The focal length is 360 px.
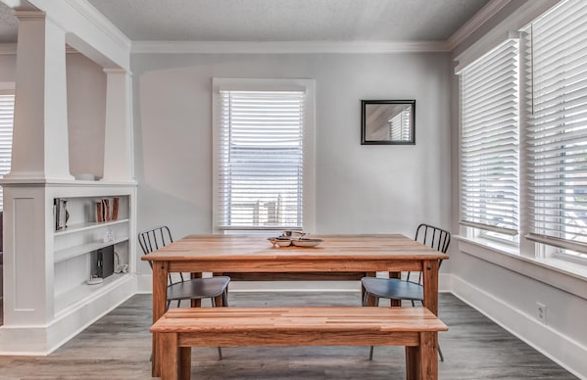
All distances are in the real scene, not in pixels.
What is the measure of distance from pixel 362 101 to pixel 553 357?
284 centimetres

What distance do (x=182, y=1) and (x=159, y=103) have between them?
1251 millimetres

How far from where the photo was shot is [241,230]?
13.1 feet

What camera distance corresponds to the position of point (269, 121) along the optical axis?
4.02m

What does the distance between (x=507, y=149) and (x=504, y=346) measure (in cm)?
154

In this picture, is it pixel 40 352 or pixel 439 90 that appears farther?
pixel 439 90

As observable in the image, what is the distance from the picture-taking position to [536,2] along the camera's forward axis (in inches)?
101

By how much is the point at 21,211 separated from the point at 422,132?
381 cm

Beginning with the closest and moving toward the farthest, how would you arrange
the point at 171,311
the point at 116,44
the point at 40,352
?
the point at 171,311 < the point at 40,352 < the point at 116,44

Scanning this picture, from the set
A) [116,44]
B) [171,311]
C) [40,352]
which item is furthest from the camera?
[116,44]

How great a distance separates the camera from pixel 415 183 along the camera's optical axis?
13.3 feet

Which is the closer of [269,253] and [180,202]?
[269,253]

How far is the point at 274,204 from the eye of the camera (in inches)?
158

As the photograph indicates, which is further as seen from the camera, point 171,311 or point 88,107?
point 88,107

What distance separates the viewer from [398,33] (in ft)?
12.3

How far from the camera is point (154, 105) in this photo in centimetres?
400

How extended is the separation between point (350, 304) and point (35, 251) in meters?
2.70

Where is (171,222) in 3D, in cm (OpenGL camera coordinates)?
(-138, -37, -403)

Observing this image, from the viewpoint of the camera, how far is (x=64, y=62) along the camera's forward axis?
2.85 m

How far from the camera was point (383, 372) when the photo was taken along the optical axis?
2.28 metres

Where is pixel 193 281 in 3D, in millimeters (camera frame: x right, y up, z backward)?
(-759, -696, -2702)

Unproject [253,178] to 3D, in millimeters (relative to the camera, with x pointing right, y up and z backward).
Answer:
(-455, 127, -4023)

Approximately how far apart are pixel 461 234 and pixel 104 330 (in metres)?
3.54
